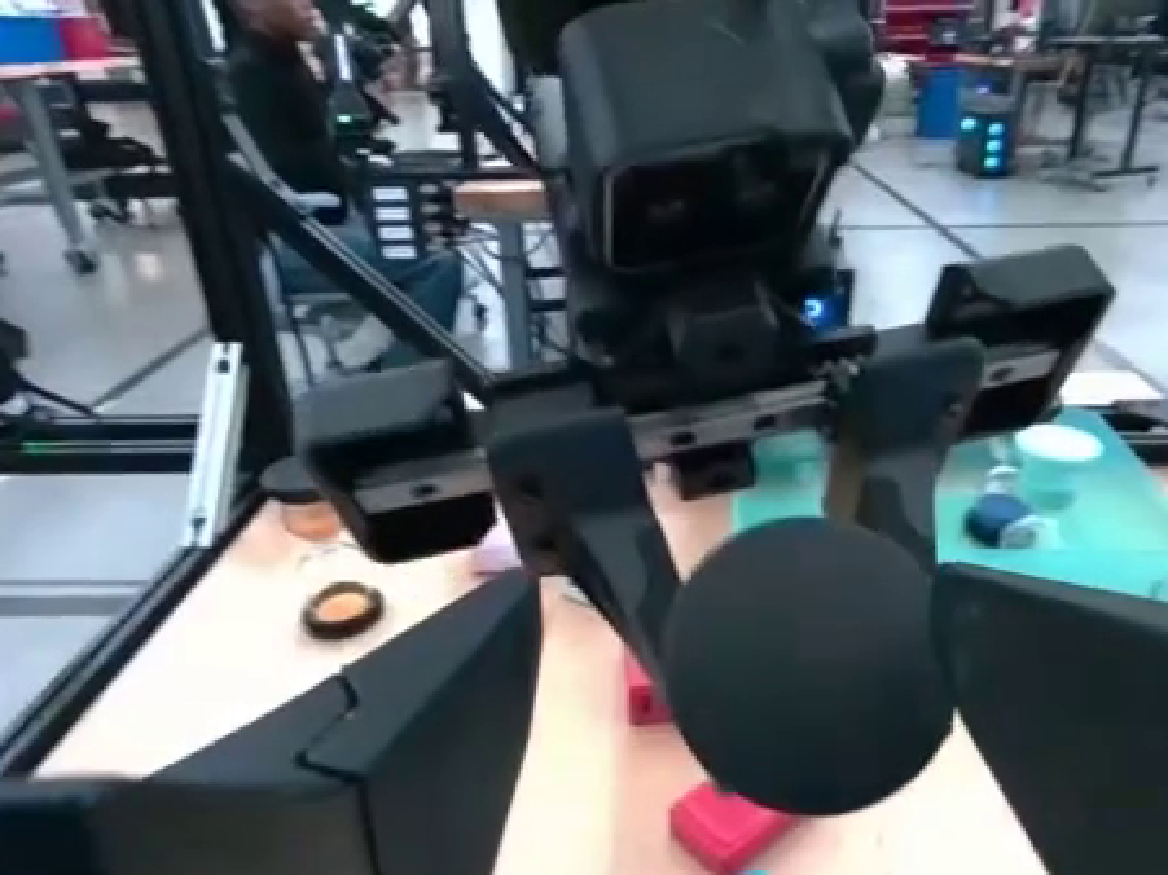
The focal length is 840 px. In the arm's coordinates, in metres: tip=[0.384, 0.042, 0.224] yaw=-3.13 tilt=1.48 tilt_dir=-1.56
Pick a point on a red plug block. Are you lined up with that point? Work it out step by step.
Red plug block: pixel (726, 827)
Going straight down, the gripper lands: below the picture
Offset right in the picture: about 0.009 m
Offset up in the picture: about 0.156 m
Picture right, in the arm's axes = (cos(yaw), sin(yaw)) = (cos(-3.13), sin(-3.13)) = (-1.000, -0.012)
Picture up, in the arm's axes = (-sin(yaw), cos(yaw)) = (0.012, -1.000)
Move = offset right * picture right + offset up * picture up = 0.009 * (-1.000, -0.012) + 0.156 * (0.012, -1.000) = (-0.007, -0.156) m
Goal = tip + move = (0.384, 0.042) + (-0.007, -0.156) = (0.377, -0.114) m
Distance to move = sqrt((-0.007)^2 + (-0.156)^2) = 0.156 m
Lined up (within 0.02 m)? 0.156 >= 0.02, so no
